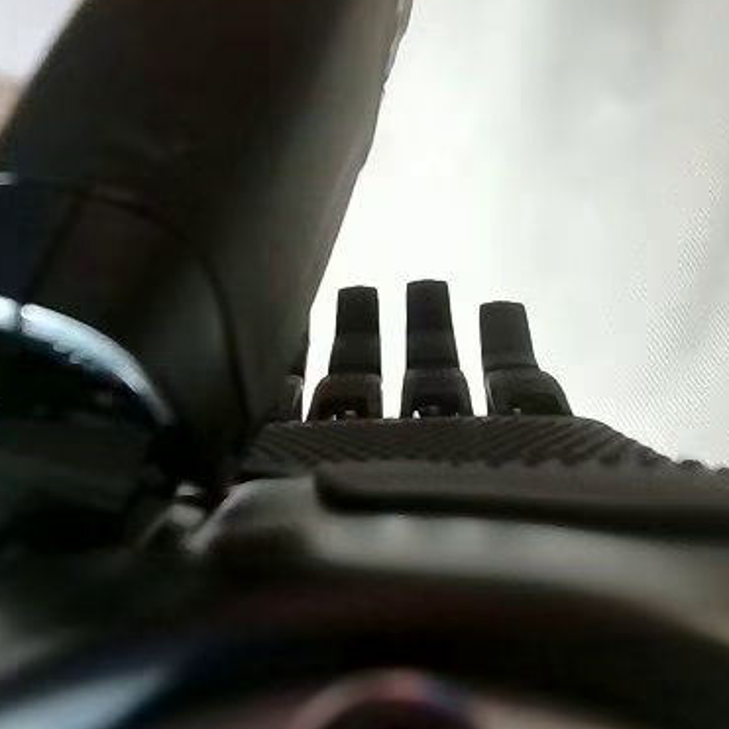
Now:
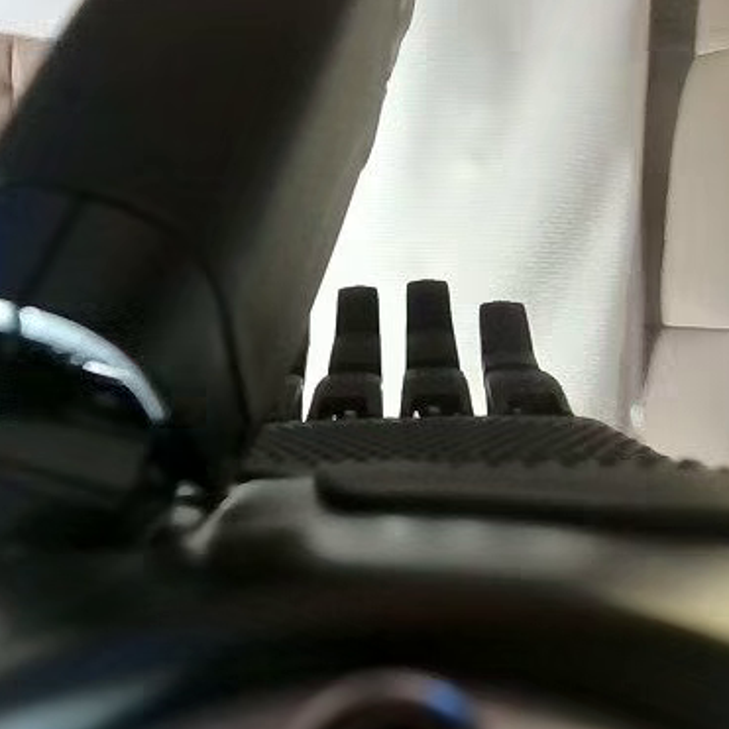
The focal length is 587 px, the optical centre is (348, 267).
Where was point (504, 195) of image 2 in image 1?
[667, 145]
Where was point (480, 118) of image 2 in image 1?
[624, 51]
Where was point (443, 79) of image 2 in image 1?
[569, 6]
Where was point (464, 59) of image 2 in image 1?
out of view
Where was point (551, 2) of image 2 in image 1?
out of view
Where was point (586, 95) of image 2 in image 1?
out of view
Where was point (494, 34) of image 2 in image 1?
out of view
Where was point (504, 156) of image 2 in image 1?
[662, 95]
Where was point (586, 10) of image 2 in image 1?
out of view
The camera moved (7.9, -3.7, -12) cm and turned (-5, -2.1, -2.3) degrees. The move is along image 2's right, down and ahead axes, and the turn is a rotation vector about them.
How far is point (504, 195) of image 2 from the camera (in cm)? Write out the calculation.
In image 1: (667, 145)
Lens distortion: small
With the camera's turn undone = (667, 145) rotated by (5, 2.1, 2.3) degrees = (709, 101)
Shift in x = 709 - 504 = 205 px
Pixels from centre = 709 - 348 = 361 px
Depth = (focal length * move right - pixels from centre * move ahead) / shift = (587 * 7.9 - 361 * (-12)) / 205 = (4637.3 - (-4332)) / 205 = 8969.3 / 205 = 43.8 cm
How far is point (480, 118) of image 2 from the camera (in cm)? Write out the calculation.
In image 1: (624, 51)
Lens distortion: small
With the camera's turn undone = (624, 51) rotated by (5, 2.1, 2.3) degrees = (672, -1)
Shift in x = 672 - 480 = 192 px
Pixels from centre = 672 - 348 = 324 px
Depth = (focal length * move right - pixels from centre * move ahead) / shift = (587 * 7.9 - 324 * (-12)) / 192 = (4637.3 - (-3888)) / 192 = 8525.3 / 192 = 44.4 cm
